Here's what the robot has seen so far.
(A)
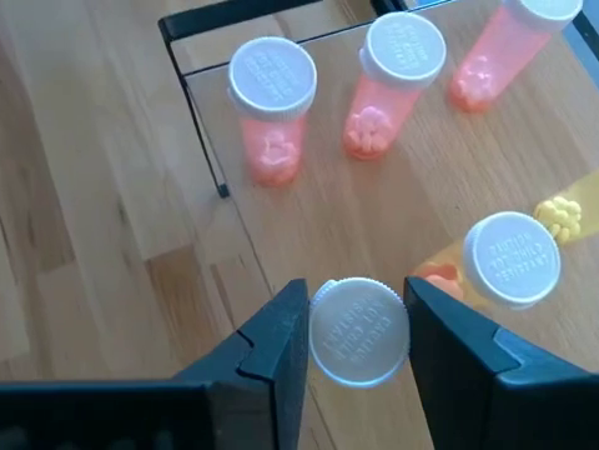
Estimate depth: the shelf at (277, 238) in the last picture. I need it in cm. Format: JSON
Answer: {"answer_cm": 17.2}
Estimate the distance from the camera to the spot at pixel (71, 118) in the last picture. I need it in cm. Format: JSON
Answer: {"answer_cm": 34.6}
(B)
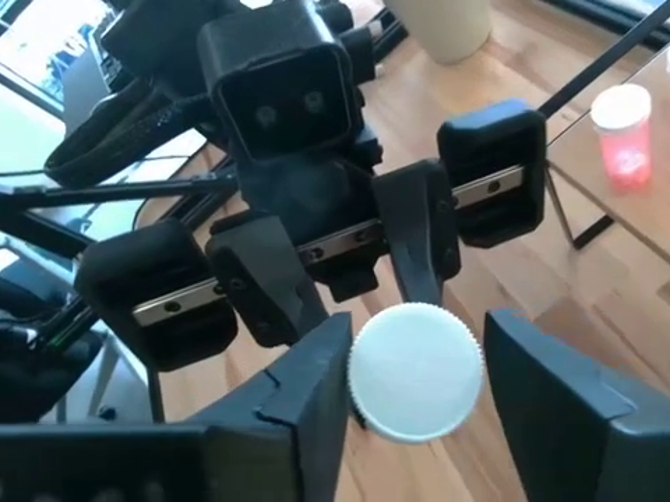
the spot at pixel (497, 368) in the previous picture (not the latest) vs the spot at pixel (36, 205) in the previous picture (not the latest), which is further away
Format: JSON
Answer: {"answer": "spot at pixel (36, 205) in the previous picture (not the latest)"}
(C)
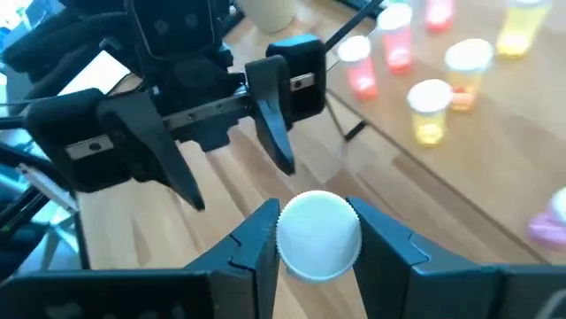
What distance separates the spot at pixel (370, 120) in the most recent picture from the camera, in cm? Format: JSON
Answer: {"answer_cm": 28.5}
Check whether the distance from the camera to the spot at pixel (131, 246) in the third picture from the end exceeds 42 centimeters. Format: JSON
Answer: {"answer": false}
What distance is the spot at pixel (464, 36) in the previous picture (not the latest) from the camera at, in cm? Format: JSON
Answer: {"answer_cm": 56.9}
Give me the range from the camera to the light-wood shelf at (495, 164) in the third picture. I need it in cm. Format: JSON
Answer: {"answer_cm": 22.5}
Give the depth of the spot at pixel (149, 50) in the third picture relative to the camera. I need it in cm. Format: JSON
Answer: {"answer_cm": 16.8}
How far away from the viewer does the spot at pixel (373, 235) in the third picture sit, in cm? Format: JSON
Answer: {"answer_cm": 7.8}
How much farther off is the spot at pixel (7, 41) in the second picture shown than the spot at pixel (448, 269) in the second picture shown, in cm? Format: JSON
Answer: {"answer_cm": 319.8}
